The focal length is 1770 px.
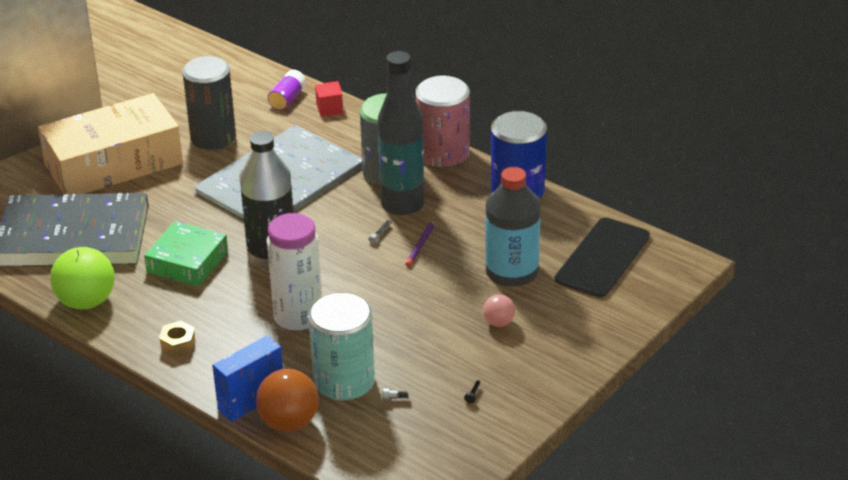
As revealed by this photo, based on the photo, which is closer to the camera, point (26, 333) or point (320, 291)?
point (320, 291)

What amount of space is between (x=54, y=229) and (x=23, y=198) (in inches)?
3.49

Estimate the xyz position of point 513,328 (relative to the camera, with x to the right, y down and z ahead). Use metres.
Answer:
(0.111, 0.110, 2.202)

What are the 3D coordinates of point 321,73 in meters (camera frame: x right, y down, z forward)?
(-0.245, -0.397, 4.222)

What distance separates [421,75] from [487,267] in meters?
1.980

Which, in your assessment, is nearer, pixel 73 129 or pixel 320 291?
pixel 320 291

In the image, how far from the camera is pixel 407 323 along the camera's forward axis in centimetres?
221.3

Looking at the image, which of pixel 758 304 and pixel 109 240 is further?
pixel 758 304

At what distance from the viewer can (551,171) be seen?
12.756ft

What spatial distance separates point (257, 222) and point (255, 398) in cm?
27.4

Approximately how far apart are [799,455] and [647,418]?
0.282m

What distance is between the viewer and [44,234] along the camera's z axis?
233.3 centimetres

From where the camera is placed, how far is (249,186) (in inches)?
87.82

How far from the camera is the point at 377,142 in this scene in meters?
2.397

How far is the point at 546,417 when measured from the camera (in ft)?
6.804

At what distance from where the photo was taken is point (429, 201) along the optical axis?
2415mm

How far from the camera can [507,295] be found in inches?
88.70
